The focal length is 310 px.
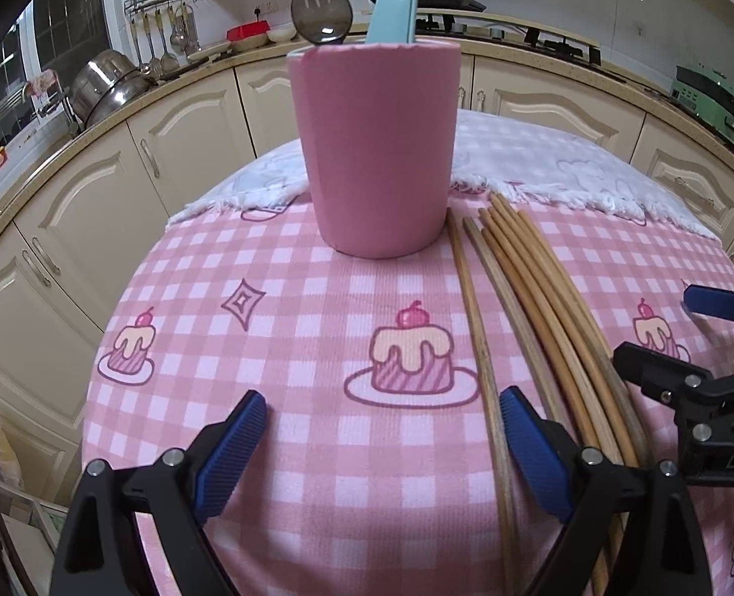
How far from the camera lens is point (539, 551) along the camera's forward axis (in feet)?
0.232

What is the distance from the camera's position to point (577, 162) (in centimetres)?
23.5

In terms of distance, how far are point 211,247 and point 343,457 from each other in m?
0.158

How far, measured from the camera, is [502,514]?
84mm

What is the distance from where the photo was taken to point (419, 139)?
0.119 m

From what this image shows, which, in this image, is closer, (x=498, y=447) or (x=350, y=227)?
(x=498, y=447)

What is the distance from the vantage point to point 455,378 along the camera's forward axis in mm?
121

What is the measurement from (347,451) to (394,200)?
0.111 m

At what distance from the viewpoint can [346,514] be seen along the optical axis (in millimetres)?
90

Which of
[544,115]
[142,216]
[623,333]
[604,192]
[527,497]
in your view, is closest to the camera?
[527,497]

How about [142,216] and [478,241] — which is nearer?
[478,241]

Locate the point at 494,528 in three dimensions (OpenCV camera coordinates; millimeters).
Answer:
(45, 82, 81)

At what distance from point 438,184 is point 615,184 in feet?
0.717

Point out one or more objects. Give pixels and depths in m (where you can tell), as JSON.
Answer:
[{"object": "tablecloth", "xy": [288, 283], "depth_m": 0.161}, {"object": "spork", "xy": [321, 15]}, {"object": "chopsticks", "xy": [524, 293], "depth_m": 0.140}]

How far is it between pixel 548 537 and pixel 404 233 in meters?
0.154

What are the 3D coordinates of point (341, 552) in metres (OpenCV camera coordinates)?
(-0.010, 0.088, 0.081)

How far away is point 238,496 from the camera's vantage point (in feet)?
0.311

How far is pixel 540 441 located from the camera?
2.97 inches
